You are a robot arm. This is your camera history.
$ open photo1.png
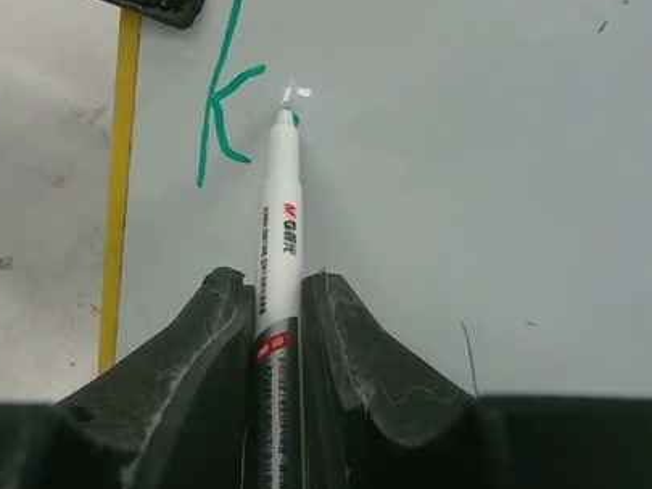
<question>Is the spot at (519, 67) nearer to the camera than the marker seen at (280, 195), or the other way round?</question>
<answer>the marker seen at (280, 195)</answer>
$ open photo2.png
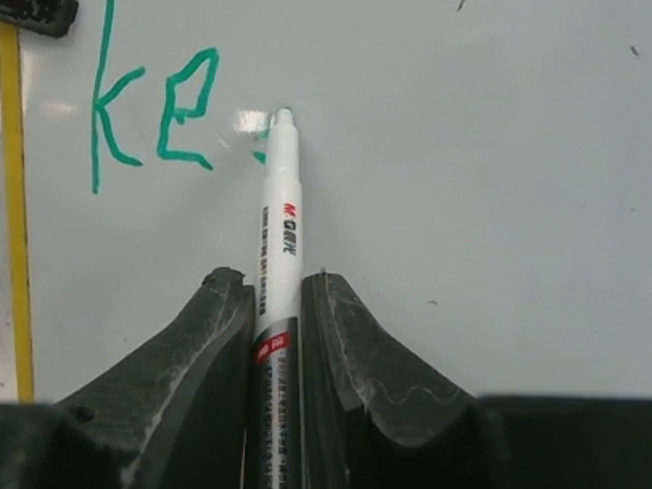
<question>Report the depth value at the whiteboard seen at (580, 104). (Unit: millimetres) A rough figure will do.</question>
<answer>186 millimeters</answer>
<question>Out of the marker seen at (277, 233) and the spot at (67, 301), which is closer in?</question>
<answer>the marker seen at (277, 233)</answer>
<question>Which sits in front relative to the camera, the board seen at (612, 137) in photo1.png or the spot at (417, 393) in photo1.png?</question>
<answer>the spot at (417, 393) in photo1.png</answer>
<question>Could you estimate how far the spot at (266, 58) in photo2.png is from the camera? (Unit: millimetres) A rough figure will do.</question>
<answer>185 millimeters</answer>
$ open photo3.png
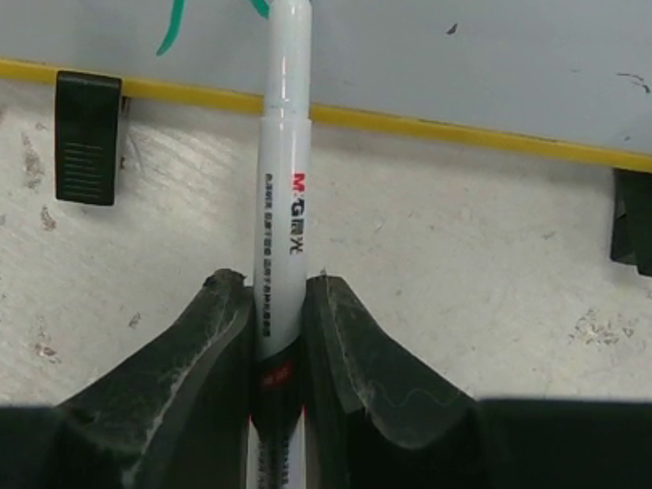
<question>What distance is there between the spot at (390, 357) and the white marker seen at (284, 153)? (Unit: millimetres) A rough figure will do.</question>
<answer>48 millimeters</answer>
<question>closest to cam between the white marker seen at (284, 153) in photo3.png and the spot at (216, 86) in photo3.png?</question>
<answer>the white marker seen at (284, 153) in photo3.png</answer>
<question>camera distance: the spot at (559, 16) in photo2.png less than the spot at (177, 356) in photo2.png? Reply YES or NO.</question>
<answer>NO</answer>
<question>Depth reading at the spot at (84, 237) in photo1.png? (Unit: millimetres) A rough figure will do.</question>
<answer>318 millimeters</answer>
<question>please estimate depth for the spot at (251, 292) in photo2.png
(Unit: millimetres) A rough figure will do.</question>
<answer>137 millimeters</answer>
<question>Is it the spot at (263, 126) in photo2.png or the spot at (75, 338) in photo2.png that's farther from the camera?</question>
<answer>the spot at (75, 338) in photo2.png</answer>
